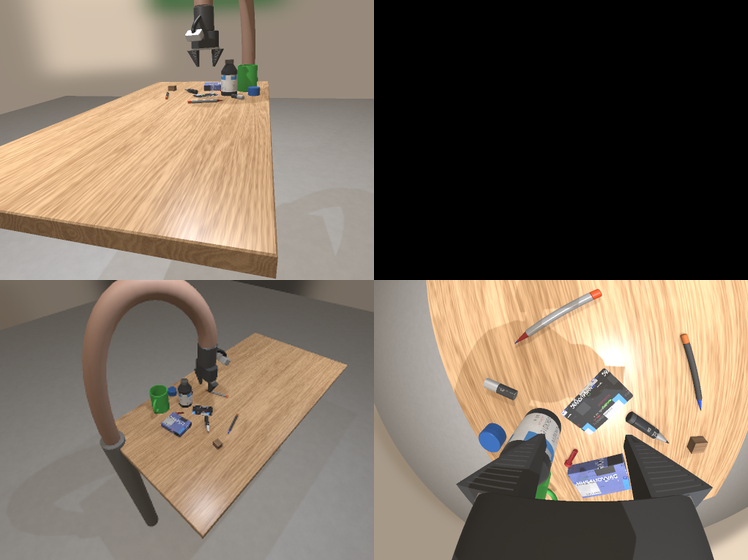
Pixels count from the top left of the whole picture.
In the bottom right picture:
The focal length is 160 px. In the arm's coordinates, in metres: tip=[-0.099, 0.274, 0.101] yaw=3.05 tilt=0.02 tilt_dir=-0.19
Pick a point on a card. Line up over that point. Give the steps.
Card: pixel (597, 402)
Going straight down, the gripper lands at: (587, 390)
Gap right in the image ≈ 0.013 m
Gap up in the image ≈ -0.017 m
Image right, in the arm's axes = (cos(yaw), sin(yaw)) = (cos(3.05), sin(3.05)) = (-0.996, 0.091)
Image up, in the arm's axes = (-sin(yaw), cos(yaw)) = (-0.091, -0.996)
Move = gap right × image right + gap up × image up = 0.013 × (-0.996, 0.091) + (-0.017) × (-0.091, -0.996) = (-0.011, 0.018) m
Target = tip + move = (-0.099, 0.274) + (-0.011, 0.018) = (-0.110, 0.292) m
Distance to move = √((-0.011)² + 0.018²) = 0.021 m
Lined up before moving (within 0.02 m)? 0.021 ≥ 0.02, so no
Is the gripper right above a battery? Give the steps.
Battery: pixel (500, 389)
Going straight down, the gripper lands at: (587, 390)
Gap right in the image ≈ -0.114 m
Gap up in the image ≈ 0.009 m
Image right, in the arm's axes = (cos(yaw), sin(yaw)) = (cos(3.05), sin(3.05)) = (-0.996, 0.091)
Image up, in the arm's axes = (-sin(yaw), cos(yaw)) = (-0.091, -0.996)
Move = gap right × image right + gap up × image up = -0.114 × (-0.996, 0.091) + 0.009 × (-0.091, -0.996) = (0.113, -0.019) m
Target = tip + move = (-0.099, 0.274) + (0.113, -0.019) = (0.014, 0.255) m
Distance to move = √(0.113² + (-0.019)²) = 0.115 m
Lined up (within 0.02 m)? 0.115 ≥ 0.02, so no
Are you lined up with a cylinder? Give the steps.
Cylinder: pixel (492, 437)
Going straight down, the gripper lands at: (587, 390)
Gap right in the image ≈ -0.141 m
Gap up in the image ≈ -0.062 m
Image right, in the arm's axes = (cos(yaw), sin(yaw)) = (cos(3.05), sin(3.05)) = (-0.996, 0.091)
Image up, in the arm's axes = (-sin(yaw), cos(yaw)) = (-0.091, -0.996)
Move = gap right × image right + gap up × image up = -0.141 × (-0.996, 0.091) + (-0.062) × (-0.091, -0.996) = (0.146, 0.049) m
Target = tip + move = (-0.099, 0.274) + (0.146, 0.049) = (0.047, 0.323) m
Distance to move = √(0.146² + 0.049²) = 0.154 m
Lined up (within 0.02 m)? 0.154 ≥ 0.02, so no
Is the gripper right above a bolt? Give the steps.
Bolt: pixel (570, 458)
Going straight down, the gripper lands at: (587, 390)
Gap right in the image ≈ -0.025 m
Gap up in the image ≈ -0.110 m
Image right, in the arm's axes = (cos(yaw), sin(yaw)) = (cos(3.05), sin(3.05)) = (-0.996, 0.091)
Image up, in the arm's axes = (-sin(yaw), cos(yaw)) = (-0.091, -0.996)
Move = gap right × image right + gap up × image up = -0.025 × (-0.996, 0.091) + (-0.110) × (-0.091, -0.996) = (0.035, 0.107) m
Target = tip + move = (-0.099, 0.274) + (0.035, 0.107) = (-0.064, 0.381) m
Distance to move = √(0.035² + 0.107²) = 0.113 m
Lined up (within 0.02 m)? 0.113 ≥ 0.02, so no
